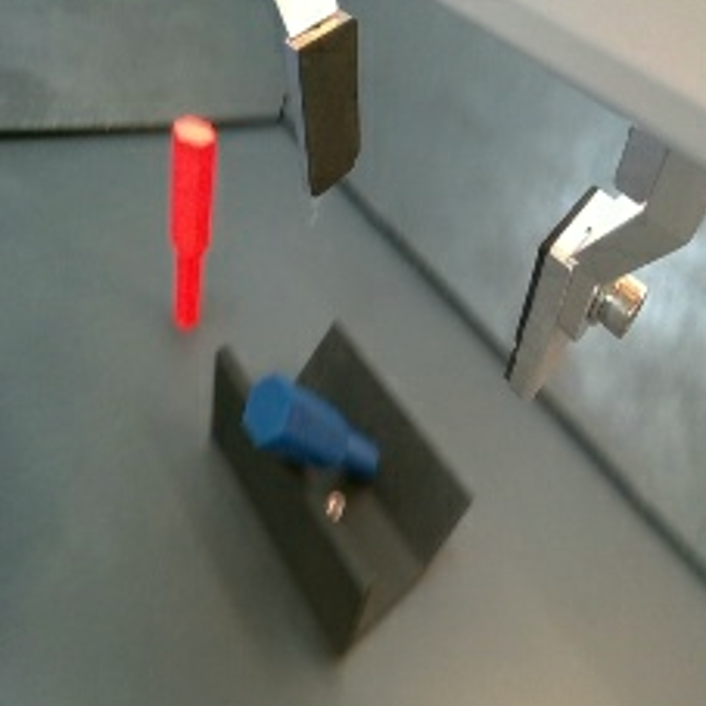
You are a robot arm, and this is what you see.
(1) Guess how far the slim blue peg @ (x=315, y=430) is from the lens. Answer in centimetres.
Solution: About 21.1cm.
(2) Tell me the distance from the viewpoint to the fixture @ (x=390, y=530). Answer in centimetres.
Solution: About 26.9cm from the camera.
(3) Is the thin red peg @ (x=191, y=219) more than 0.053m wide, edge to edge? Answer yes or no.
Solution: No
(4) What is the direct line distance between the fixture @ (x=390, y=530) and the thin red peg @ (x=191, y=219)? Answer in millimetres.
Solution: They're about 175mm apart.
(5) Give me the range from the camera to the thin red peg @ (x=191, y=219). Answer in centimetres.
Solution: Somewhere near 28.0cm.
